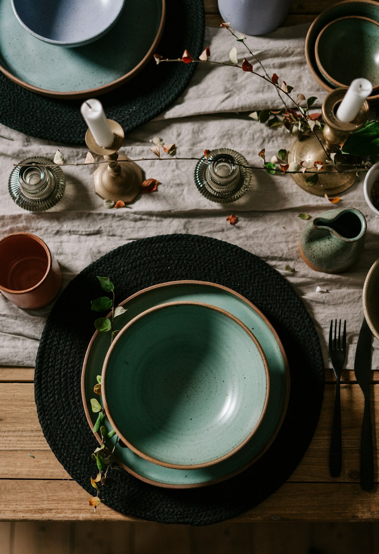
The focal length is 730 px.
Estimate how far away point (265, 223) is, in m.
1.02
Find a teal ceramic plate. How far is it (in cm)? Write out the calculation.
Position in the image: (274, 371)
Edges: (188, 281), (204, 484)
Span in pixels = √((204 - 188)² + (484 - 281)²) = 204 px
True span ≈ 26.3 cm
Distance from the camera = focal length × true span / span in pixels = 730 × 26.3 / 204 = 94.1 cm
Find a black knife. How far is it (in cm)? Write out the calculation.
Position in the image: (364, 384)
Edges: (364, 318), (367, 489)
Span in pixels = √((367 - 364)² + (489 - 318)²) = 171 px
True span ≈ 22.8 cm
Distance from the camera = focal length × true span / span in pixels = 730 × 22.8 / 171 = 97.3 cm
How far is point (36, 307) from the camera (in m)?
0.98
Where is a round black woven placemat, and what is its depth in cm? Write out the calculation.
Position in the image: (129, 281)
Edges: (81, 274), (280, 485)
Span in pixels = √((280 - 81)² + (485 - 274)²) = 290 px
True span ≈ 38.4 cm
Distance from the camera = focal length × true span / span in pixels = 730 × 38.4 / 290 = 96.7 cm
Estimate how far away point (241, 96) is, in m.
1.04
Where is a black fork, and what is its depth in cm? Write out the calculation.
Position in the image: (337, 369)
Edges: (335, 319), (335, 476)
Span in pixels = 476 - 319 = 157 px
True span ≈ 20.5 cm
Distance from the camera = focal length × true span / span in pixels = 730 × 20.5 / 157 = 95.3 cm
